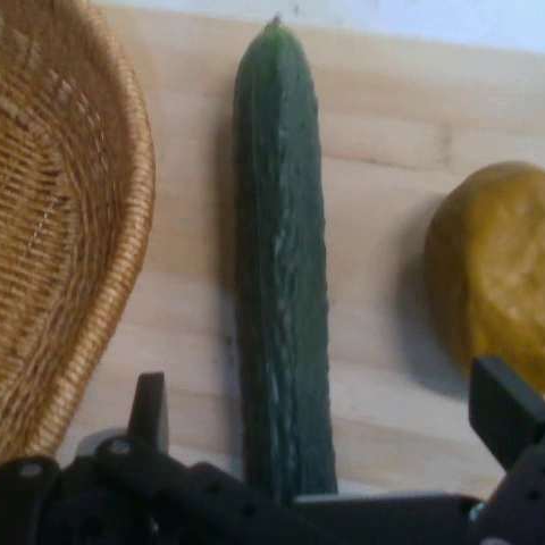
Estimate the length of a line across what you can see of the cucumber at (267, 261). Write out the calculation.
True span ≈ 3.7 cm
Endpoints: (235, 263), (325, 259)
Apparent span = √((325 − 235)² + (263 − 259)²) = 90 px
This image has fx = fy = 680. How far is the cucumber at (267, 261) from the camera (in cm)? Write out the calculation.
Distance from the camera = focal length × true span ÷ apparent span = 680 × 3.7 ÷ 90 = 28.0 cm
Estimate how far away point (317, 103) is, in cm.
30.4
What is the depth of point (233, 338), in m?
0.299
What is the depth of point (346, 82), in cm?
33.3
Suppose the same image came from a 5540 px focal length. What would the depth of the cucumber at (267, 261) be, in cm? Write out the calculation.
Distance from the camera = focal length × true span ÷ apparent span = 5540 × 3.7 ÷ 90 = 227.8 cm
